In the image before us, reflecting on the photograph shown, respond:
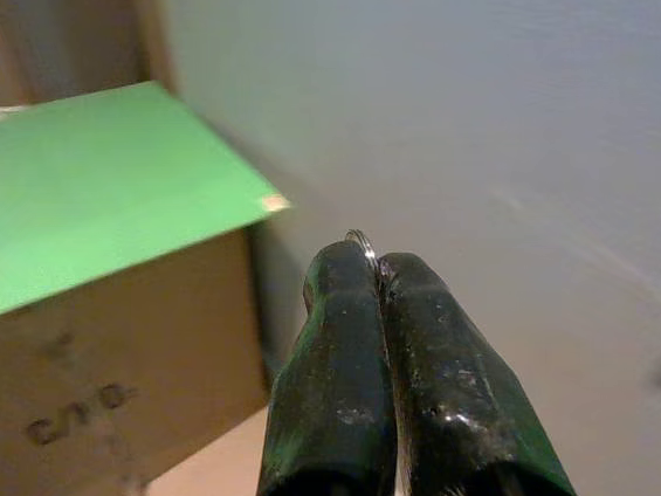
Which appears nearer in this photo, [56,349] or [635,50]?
[635,50]

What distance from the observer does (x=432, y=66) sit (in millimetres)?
348

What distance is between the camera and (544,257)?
0.331 meters

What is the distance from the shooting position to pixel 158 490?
807mm

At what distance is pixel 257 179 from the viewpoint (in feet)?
1.891

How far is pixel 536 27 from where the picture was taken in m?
0.276

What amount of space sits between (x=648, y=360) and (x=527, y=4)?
23.3 cm

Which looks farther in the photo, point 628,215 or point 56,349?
point 56,349

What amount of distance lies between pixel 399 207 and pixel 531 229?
0.435 ft

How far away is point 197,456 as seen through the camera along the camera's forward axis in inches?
33.55

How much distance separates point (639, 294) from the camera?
0.286 m

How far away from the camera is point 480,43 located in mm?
310

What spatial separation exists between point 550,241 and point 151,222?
388 millimetres

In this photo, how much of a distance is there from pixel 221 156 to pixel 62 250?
9.34 inches

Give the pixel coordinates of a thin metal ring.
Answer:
[364,240]

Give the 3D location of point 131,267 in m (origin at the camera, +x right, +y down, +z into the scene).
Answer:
(-0.191, 0.018, 0.456)

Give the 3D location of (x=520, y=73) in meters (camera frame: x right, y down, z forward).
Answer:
(0.120, -0.111, 0.296)

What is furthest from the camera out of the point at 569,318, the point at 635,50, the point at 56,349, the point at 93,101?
the point at 93,101
